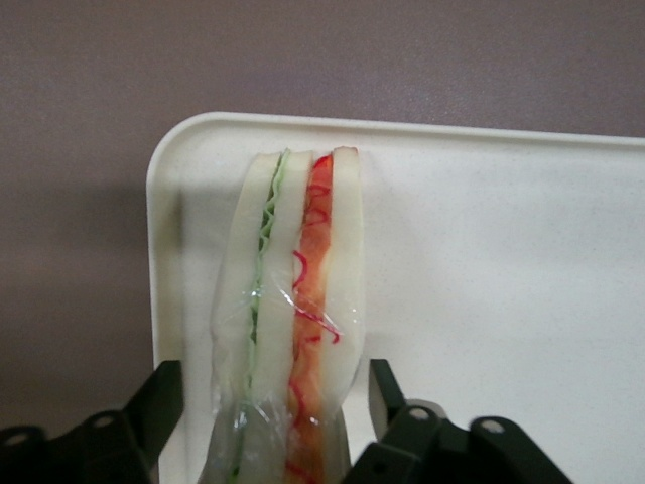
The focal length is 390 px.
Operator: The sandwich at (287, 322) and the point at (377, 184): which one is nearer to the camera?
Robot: the sandwich at (287, 322)
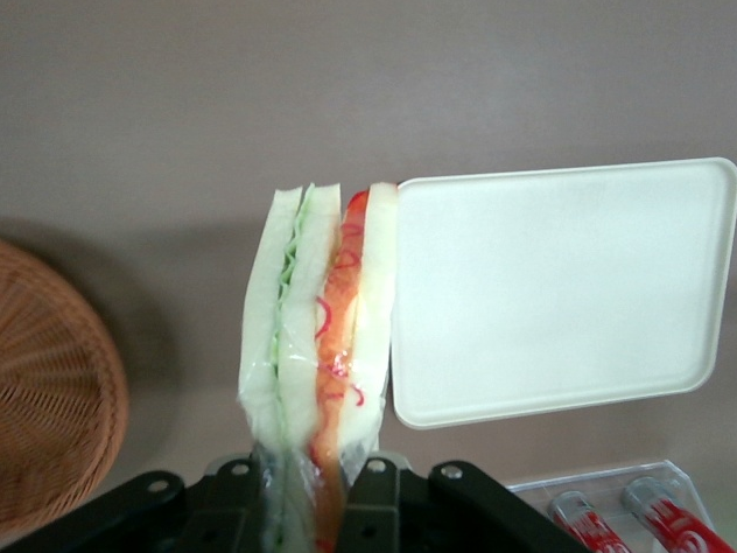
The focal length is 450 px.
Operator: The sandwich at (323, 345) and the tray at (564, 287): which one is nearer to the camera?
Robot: the sandwich
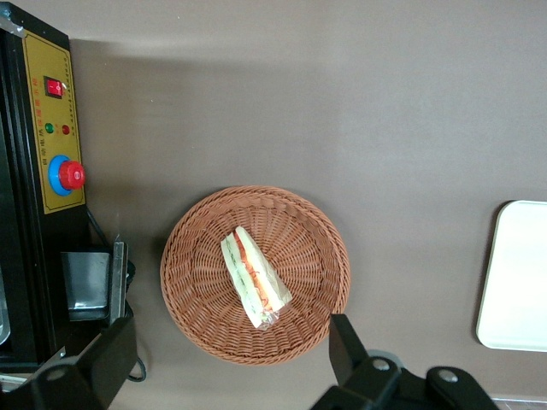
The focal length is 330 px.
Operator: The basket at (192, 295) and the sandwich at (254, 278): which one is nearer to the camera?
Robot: the sandwich
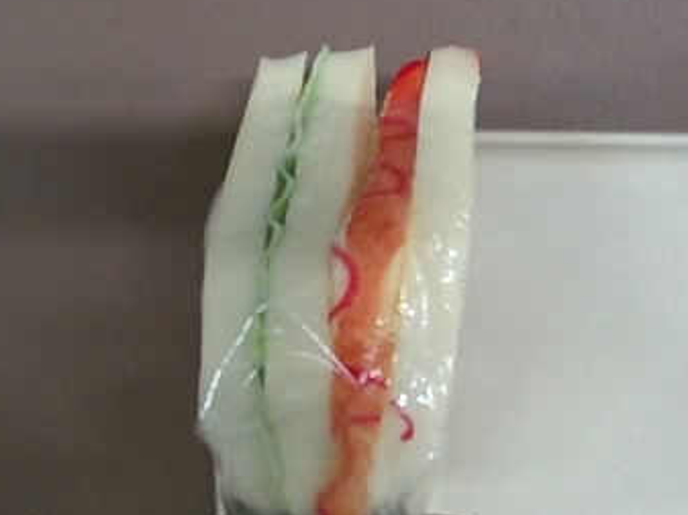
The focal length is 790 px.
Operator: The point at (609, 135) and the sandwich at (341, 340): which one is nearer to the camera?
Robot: the sandwich at (341, 340)
